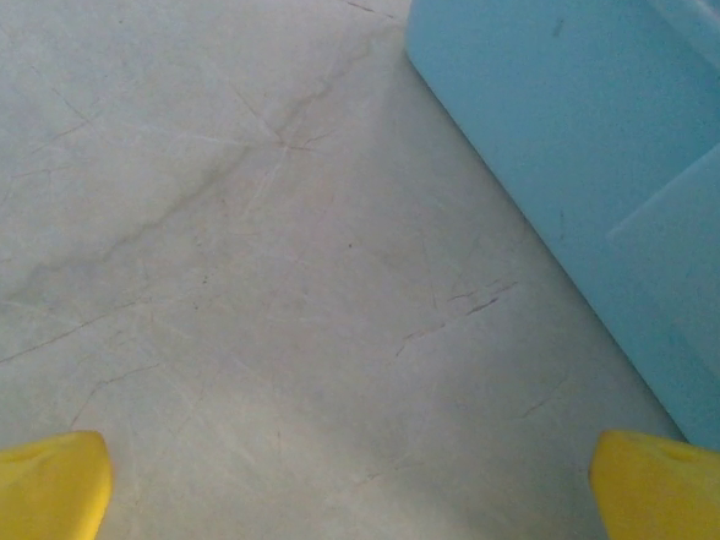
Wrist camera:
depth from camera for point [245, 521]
Approximately 9.3 centimetres.
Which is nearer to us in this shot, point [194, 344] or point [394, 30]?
Should be point [194, 344].
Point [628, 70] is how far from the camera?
9.0 centimetres from the camera.
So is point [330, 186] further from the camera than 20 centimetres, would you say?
No.
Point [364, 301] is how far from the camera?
Around 11.9 centimetres.
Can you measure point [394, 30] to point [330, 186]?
I get 7.2 centimetres.
